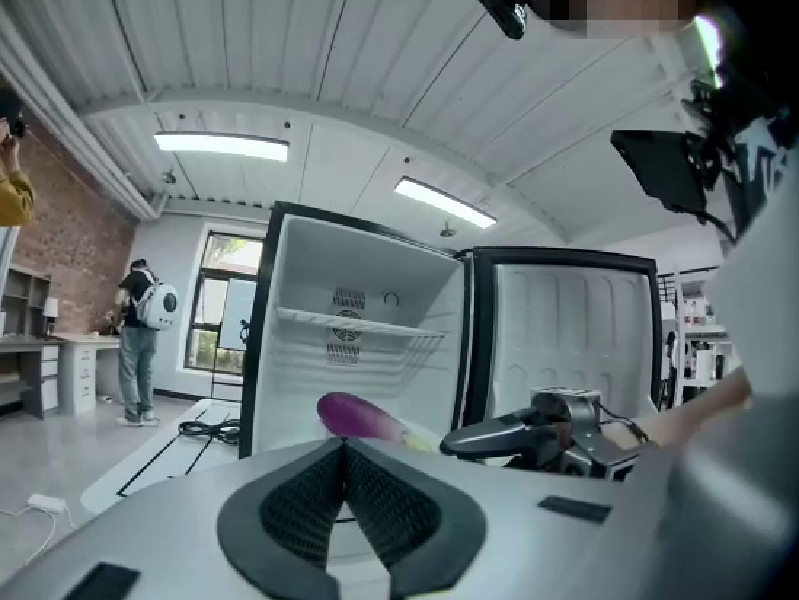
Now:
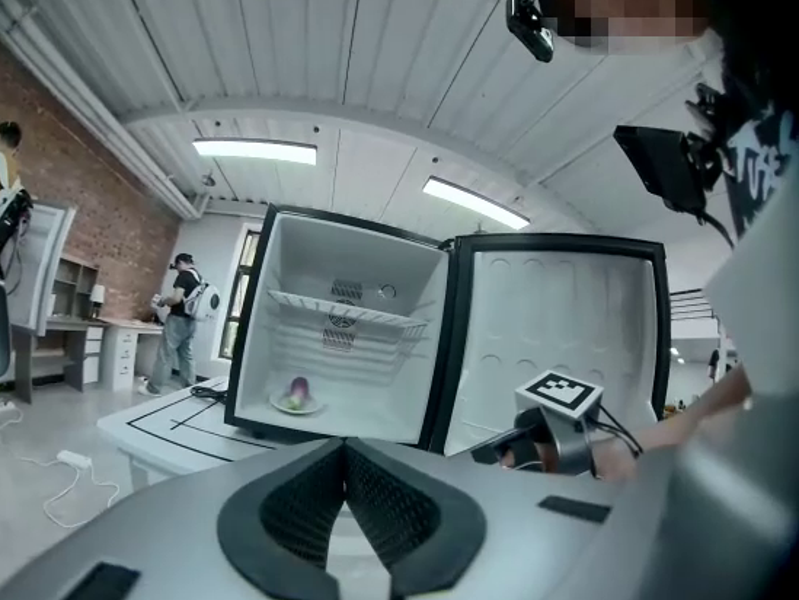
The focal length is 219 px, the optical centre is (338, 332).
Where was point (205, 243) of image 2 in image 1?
[164, 246]
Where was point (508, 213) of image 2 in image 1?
[475, 212]
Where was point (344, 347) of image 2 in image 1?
[350, 361]
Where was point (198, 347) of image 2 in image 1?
[159, 358]
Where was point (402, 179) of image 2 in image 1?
[373, 178]
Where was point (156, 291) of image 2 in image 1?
[111, 301]
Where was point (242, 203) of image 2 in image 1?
[203, 202]
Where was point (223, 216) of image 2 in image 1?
[183, 216]
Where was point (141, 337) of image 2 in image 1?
[100, 352]
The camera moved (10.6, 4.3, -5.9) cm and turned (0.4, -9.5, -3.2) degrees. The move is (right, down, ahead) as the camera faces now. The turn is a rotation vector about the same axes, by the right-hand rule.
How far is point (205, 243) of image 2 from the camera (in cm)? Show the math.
In image 1: (164, 246)
Lens distortion: too large to triangulate
Depth by eye ≈ 312.9 cm
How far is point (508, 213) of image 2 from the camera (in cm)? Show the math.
In image 1: (475, 212)
Lens distortion: too large to triangulate
Depth by eye ≈ 168.0 cm
